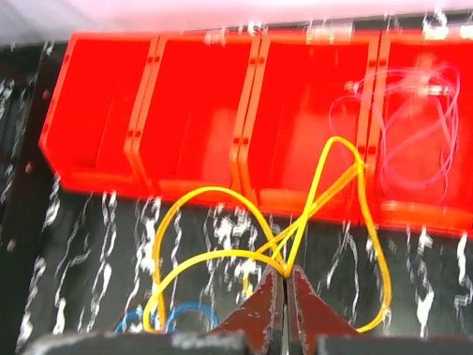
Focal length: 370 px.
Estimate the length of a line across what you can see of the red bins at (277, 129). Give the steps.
Real size ≈ 19.0 cm
Endpoints: (275, 215), (280, 29)
Size in pixels = sqrt((280 - 275)^2 + (215 - 29)^2) = 186 px
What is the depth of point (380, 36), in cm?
34.9
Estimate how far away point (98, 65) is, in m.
0.462
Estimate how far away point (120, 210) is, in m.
0.462
